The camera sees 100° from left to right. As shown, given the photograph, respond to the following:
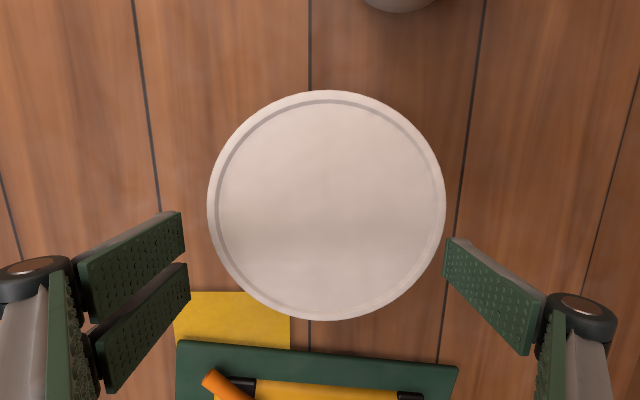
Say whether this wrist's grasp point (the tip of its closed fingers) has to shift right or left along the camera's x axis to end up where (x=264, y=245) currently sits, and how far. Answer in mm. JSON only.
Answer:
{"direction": "left", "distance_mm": 32}

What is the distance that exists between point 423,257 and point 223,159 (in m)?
0.135

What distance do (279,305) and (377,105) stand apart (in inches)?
5.37

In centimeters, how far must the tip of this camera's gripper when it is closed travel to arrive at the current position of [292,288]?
2.6

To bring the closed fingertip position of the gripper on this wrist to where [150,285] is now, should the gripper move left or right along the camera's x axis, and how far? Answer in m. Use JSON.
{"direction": "left", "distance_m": 0.089}

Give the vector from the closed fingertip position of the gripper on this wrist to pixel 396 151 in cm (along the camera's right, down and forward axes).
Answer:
(4.6, -6.4, -1.8)

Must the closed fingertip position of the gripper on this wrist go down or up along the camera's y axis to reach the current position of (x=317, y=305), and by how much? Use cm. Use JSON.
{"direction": "down", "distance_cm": 3.3}

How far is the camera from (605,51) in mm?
224

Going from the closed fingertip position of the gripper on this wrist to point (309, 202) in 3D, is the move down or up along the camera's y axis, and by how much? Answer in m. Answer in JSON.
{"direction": "up", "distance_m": 0.035}

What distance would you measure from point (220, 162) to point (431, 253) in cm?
13.8

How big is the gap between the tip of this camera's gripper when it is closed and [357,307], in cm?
4.4

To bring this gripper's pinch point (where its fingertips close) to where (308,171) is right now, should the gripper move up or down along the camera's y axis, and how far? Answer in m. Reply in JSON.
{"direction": "up", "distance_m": 0.053}

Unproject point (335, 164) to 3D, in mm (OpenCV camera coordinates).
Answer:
(9, -21, 155)

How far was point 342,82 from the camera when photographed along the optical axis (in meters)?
0.227

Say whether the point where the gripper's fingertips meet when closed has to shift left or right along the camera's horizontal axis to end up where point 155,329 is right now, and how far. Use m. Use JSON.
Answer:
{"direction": "left", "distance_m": 0.083}

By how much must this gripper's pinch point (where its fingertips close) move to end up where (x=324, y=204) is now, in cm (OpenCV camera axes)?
(0.5, -3.4, -1.1)

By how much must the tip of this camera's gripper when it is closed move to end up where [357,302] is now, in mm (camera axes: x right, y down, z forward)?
(27, 31, 5)

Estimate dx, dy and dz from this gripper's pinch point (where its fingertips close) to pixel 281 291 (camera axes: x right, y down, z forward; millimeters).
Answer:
(-23, 23, 2)

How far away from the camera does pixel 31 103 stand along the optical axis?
0.228 metres

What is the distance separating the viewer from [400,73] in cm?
22.6
